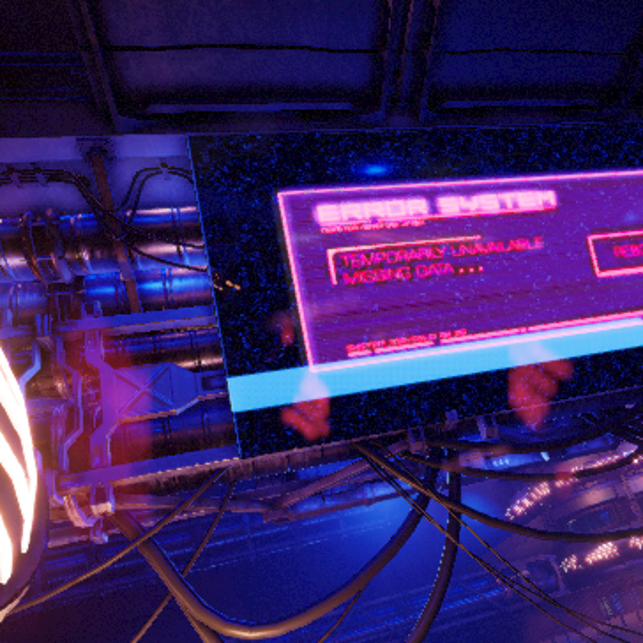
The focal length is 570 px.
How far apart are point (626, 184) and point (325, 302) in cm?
543

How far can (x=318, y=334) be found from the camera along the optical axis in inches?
302

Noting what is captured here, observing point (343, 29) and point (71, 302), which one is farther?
point (71, 302)

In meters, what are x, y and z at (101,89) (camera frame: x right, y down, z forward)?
(-2.75, -2.93, 8.35)

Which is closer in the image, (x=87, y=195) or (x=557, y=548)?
(x=87, y=195)

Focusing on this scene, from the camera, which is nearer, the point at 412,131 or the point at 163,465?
the point at 163,465

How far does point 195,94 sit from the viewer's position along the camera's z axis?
858 centimetres

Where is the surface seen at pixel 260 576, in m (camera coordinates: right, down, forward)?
(-5.09, 22.02, 47.32)

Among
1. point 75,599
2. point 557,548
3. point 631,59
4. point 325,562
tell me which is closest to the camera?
point 631,59

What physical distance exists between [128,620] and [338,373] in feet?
119

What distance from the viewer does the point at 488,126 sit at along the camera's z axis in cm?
927

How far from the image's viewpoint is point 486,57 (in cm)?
886

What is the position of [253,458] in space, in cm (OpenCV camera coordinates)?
(-83, 178, 726)

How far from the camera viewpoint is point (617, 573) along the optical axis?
28542 mm

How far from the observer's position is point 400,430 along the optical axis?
7.54m

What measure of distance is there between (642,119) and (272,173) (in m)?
6.58

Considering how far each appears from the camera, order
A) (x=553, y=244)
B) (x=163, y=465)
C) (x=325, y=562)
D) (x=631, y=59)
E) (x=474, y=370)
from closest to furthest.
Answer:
1. (x=163, y=465)
2. (x=474, y=370)
3. (x=553, y=244)
4. (x=631, y=59)
5. (x=325, y=562)

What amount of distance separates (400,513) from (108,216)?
2759cm

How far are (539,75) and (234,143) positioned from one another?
497 centimetres

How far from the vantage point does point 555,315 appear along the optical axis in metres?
8.16

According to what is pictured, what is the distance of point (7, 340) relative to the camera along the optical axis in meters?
7.95

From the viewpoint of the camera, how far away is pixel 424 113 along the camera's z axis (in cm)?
892

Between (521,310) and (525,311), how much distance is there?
0.06 meters
